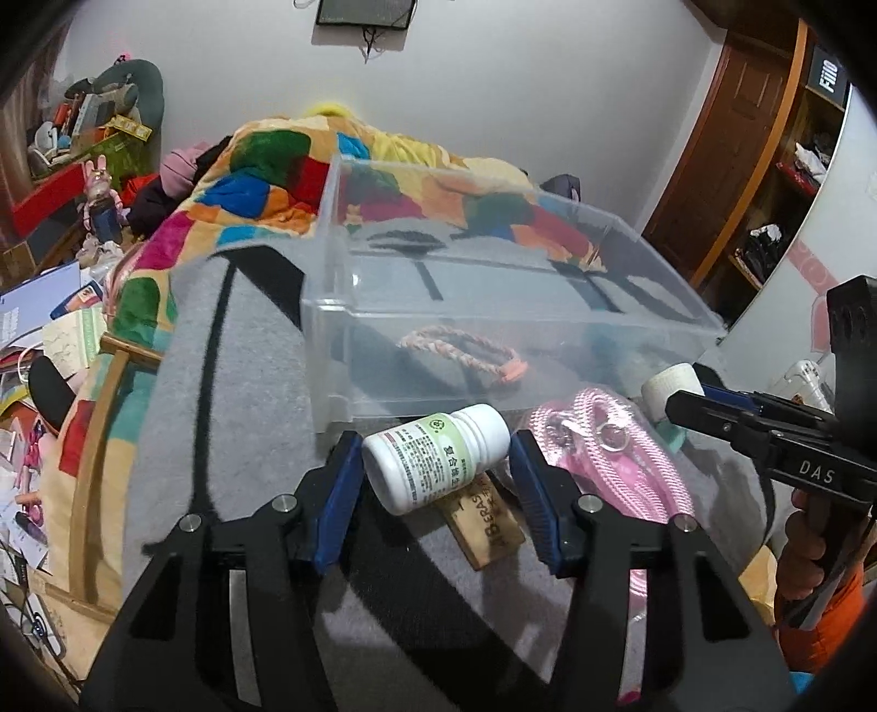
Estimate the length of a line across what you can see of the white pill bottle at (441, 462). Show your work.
True size ≈ 2.9 cm
Edges: (426, 416), (451, 493)
Size in the image = √((451 − 426)² + (493 − 416)²) = 81 px
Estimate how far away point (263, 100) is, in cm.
104.8
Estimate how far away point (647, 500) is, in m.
0.131
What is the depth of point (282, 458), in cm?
13.2
